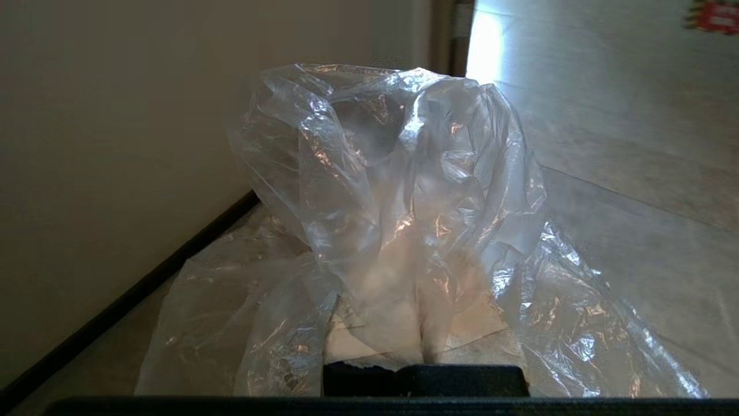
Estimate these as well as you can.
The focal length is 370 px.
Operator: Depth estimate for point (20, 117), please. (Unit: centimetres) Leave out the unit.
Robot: 57.6
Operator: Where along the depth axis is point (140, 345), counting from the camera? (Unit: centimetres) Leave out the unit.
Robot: 80.6
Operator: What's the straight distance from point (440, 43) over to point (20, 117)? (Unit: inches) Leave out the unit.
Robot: 41.5
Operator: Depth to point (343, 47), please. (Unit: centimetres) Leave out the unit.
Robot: 112.3
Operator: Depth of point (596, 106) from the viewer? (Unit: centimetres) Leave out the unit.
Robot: 128.4
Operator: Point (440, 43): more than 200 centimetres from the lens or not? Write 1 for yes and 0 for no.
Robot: 0
